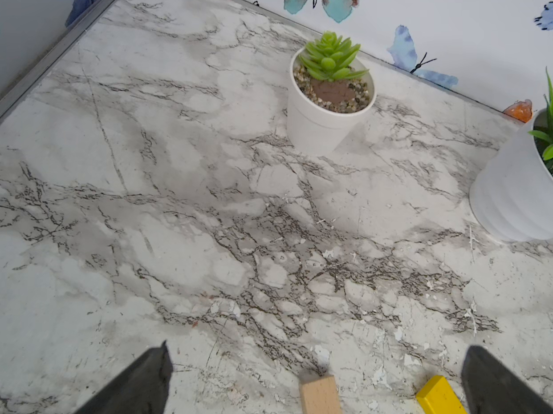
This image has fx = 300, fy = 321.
Q: Compute the left/right, up/down and forward/back components of the move to the yellow bar, in the hand frame.
A: The TCP reaches the yellow bar after a tool-frame translation of 11.5 cm right, 19.2 cm down and 9.8 cm forward.
